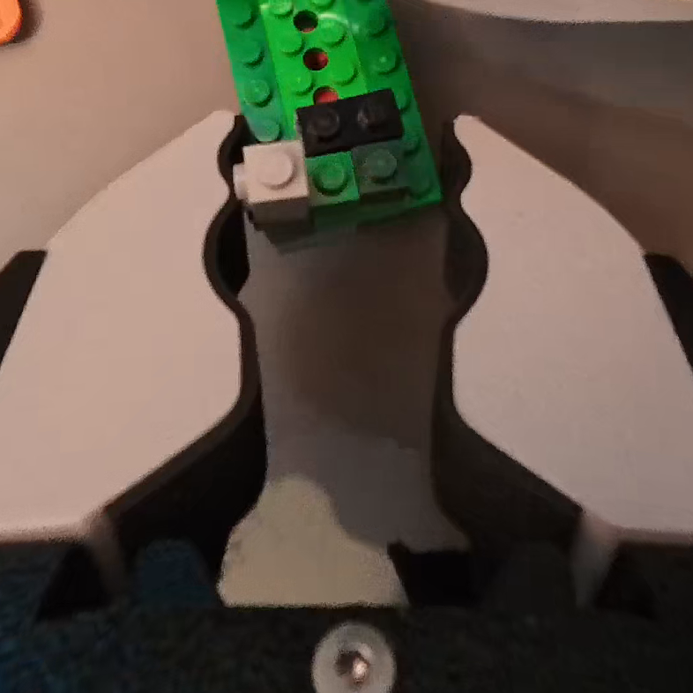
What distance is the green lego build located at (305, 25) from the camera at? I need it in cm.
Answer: 12.6
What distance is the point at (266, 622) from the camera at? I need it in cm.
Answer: 5.8
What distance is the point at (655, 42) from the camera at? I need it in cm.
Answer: 14.9
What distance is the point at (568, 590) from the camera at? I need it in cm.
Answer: 6.4
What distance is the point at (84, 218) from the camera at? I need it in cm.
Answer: 9.8
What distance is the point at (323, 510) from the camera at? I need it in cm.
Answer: 18.5
